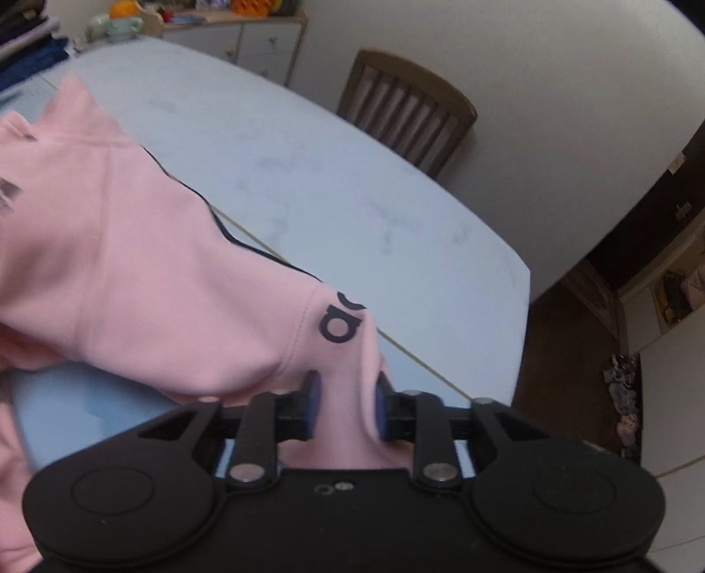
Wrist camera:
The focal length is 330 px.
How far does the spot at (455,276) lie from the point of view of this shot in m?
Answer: 0.332 meters.
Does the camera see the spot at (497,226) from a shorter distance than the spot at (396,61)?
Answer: No.
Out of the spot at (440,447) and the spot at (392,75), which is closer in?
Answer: The spot at (440,447).
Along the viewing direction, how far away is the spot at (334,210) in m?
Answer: 0.322 meters.
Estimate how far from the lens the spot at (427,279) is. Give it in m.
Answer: 0.314 meters.
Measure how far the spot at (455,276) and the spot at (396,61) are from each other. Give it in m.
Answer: 0.880 meters.
